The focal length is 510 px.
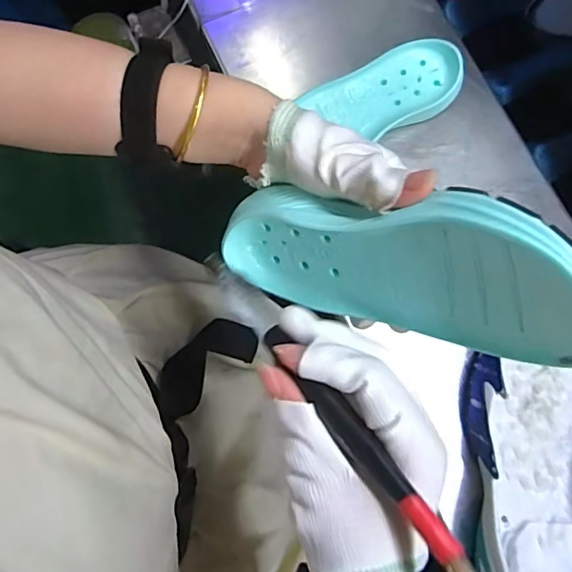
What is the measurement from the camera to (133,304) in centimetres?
41.5

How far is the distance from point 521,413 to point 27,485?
1.232 feet

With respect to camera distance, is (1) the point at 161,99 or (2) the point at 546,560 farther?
(2) the point at 546,560

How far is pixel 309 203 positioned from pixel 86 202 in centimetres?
46.9

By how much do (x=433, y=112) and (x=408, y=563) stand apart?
0.369 metres

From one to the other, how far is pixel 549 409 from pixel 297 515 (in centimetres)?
28.4

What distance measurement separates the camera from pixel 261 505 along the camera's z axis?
404 mm

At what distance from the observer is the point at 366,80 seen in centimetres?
46.9

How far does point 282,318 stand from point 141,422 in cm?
10.5

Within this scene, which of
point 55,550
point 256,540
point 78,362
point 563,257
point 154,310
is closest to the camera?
point 563,257

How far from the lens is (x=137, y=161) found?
2.109 ft

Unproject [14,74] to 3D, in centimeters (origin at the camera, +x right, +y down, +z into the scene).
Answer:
(-15.0, -11.7, 26.0)

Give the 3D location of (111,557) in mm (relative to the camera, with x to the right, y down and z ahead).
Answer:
(-79, 118, 247)

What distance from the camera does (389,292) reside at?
0.289m

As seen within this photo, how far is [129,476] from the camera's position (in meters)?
0.275

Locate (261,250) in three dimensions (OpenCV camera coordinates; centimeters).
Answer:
(-1.7, -2.5, 32.6)

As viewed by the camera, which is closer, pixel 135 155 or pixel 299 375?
pixel 299 375

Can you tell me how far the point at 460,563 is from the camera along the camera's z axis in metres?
0.216

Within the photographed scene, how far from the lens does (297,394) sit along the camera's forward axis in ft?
0.831

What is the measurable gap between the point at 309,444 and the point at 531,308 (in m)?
0.114

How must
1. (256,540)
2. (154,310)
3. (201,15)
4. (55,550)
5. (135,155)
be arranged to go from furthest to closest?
(135,155) → (201,15) → (154,310) → (256,540) → (55,550)

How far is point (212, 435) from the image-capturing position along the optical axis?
0.406 metres

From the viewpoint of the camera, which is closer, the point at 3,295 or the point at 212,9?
the point at 3,295
